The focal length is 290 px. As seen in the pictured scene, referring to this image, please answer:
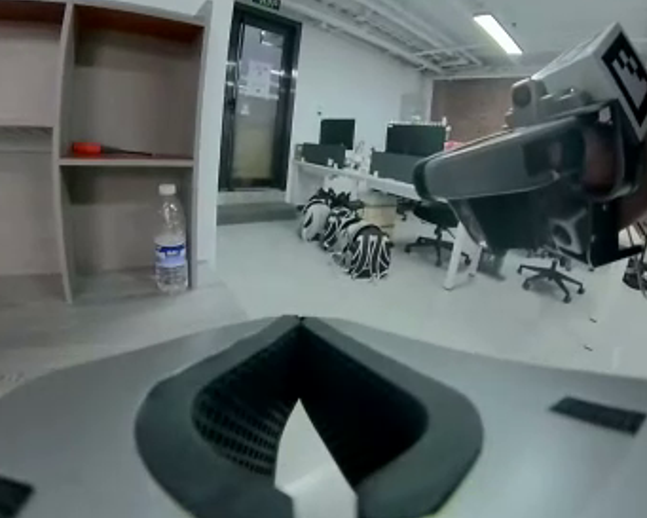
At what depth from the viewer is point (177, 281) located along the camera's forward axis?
55.0 cm

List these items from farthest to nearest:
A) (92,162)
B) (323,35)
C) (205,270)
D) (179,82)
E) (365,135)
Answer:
(365,135) → (323,35) → (205,270) → (179,82) → (92,162)

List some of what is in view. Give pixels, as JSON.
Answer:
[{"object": "water bottle", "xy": [169, 238]}]

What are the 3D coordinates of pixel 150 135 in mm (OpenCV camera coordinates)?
(-369, -248, 501)

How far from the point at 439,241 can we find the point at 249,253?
2.00 metres

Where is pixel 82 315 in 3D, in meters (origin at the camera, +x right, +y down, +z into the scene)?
(-0.426, 0.127, 0.428)

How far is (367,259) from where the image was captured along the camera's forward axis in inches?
93.93

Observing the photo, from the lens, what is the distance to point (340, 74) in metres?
3.72

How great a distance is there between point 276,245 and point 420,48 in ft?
13.64

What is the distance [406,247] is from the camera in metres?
3.22

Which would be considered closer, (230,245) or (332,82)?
(230,245)

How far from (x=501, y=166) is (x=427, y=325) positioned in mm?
1989

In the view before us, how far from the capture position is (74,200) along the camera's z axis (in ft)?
1.50

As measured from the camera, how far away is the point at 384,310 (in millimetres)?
2079

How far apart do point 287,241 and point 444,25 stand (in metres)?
3.70

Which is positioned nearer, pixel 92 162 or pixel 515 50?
pixel 92 162

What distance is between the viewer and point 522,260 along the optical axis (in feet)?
10.61

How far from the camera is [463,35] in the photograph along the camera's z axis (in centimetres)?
320.5
